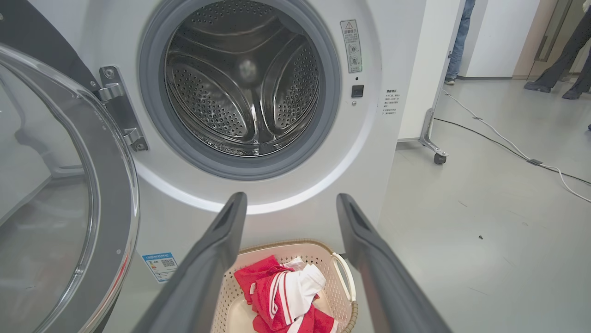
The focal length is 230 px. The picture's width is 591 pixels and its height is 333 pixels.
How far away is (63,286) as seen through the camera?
22.9cm

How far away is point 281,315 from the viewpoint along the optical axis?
42.6cm

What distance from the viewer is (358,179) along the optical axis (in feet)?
1.650

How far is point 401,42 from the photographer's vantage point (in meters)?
0.363

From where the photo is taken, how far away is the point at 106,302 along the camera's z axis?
0.217m

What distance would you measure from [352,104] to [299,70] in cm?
34.2

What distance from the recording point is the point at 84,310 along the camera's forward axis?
21.9 cm

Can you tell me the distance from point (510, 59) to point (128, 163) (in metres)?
4.309

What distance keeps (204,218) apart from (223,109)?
0.430 meters

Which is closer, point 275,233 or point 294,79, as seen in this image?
point 275,233

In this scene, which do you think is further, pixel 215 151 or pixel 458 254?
pixel 458 254

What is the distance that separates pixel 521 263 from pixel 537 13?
12.478 feet

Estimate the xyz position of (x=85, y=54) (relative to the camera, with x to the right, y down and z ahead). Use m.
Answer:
(-0.303, -0.180, 0.302)

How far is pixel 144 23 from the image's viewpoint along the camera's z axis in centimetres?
30.8

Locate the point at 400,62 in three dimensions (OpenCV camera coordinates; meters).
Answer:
(0.177, -0.202, 0.380)

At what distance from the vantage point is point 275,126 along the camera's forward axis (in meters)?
0.784

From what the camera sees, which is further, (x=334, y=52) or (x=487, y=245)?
(x=487, y=245)

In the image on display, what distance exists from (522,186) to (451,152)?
0.358 meters

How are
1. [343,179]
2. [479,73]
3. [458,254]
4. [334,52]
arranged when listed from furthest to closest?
[479,73] → [458,254] → [343,179] → [334,52]

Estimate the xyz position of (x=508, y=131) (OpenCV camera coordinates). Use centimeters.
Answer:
(145.2, -33.6, 149.3)

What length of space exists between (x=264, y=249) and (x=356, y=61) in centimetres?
43.3

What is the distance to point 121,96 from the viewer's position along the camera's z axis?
34.5 centimetres

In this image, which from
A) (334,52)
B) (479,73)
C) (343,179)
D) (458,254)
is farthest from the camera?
(479,73)
